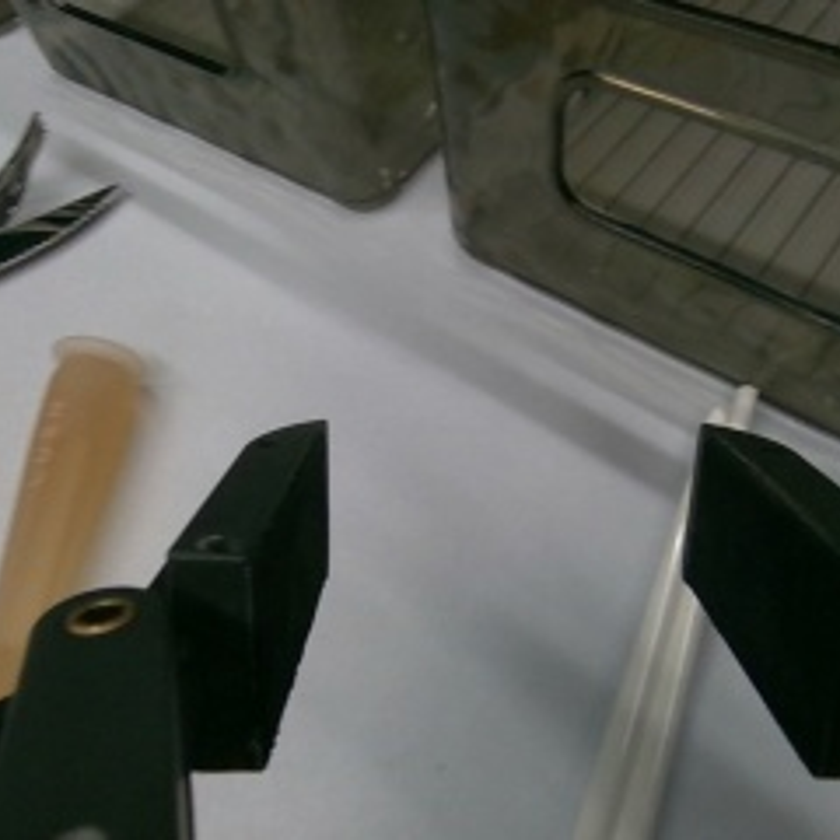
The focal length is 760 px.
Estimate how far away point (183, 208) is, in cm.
21.4
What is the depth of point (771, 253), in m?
0.178
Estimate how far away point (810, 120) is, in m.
0.109
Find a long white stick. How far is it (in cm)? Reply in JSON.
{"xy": [656, 698], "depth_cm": 13.1}
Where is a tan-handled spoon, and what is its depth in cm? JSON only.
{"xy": [50, 509], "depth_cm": 15.7}
